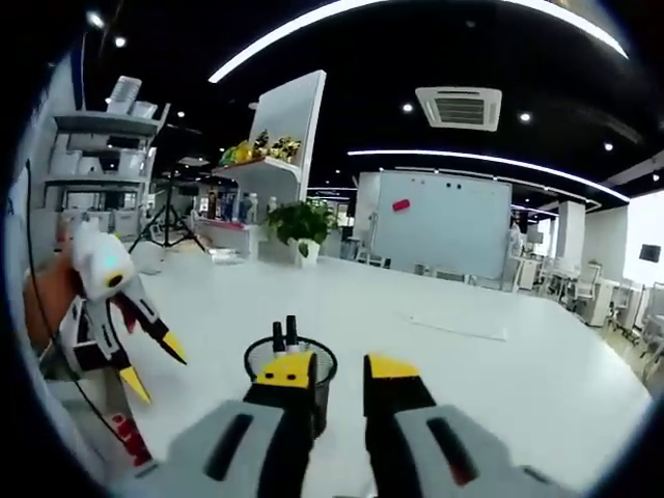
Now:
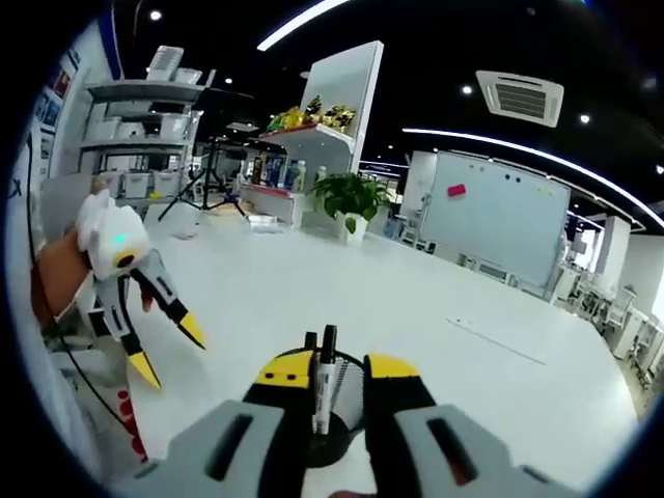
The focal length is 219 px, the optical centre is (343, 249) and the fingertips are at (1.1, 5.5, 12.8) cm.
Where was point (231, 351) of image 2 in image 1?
[210, 365]
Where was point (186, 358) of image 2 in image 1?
[170, 374]
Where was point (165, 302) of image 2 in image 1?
[148, 321]
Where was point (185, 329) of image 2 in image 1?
[168, 346]
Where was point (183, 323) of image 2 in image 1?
[165, 340]
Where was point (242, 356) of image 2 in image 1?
[220, 369]
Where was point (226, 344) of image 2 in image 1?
[205, 360]
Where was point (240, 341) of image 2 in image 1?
[216, 356]
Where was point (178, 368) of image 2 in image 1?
[164, 383]
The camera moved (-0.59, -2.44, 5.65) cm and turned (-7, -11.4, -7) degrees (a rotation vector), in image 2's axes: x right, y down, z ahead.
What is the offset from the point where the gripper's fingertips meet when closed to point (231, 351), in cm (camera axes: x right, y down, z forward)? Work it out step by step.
Match in image 1: (210, 365)
Lens distortion: too large to triangulate
Depth by eye ≈ 24.9 cm
Right of the camera ≈ -15.3 cm
Down from the camera ≈ 14.0 cm
From the fingertips = (right, down, depth) − fingertips = (-15.3, 14.0, 24.9) − (1.1, 5.5, 12.8) = (-16.4, 8.5, 12.1) cm
Between the fingers? no
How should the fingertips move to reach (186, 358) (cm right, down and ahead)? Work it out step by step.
Match in image 1: (170, 374)
Lens distortion: significant, but it mostly cancels in the depth
Without the rotation = (170, 374) rotated by (7, 11.4, 7) degrees = (228, 313)
Parallax in y = 313 − 358 = -45 px
Pixels from centre = 313 − 249 = 64 px
Depth = (focal length × move down − pixels from centre × move ahead) / parallax = (219 × (-2.44) − 64 × 5.65) / (-45) = (-534.36 − 361.6) / (-45) = -895.96 / (-45) = 19.9 cm
Right of the camera ≈ -20.0 cm
Down from the camera ≈ 13.9 cm
From the fingertips = (right, down, depth) − fingertips = (-20.0, 13.9, 19.9) − (1.1, 5.5, 12.8) = (-21.1, 8.4, 7.1) cm
Between the fingers? no
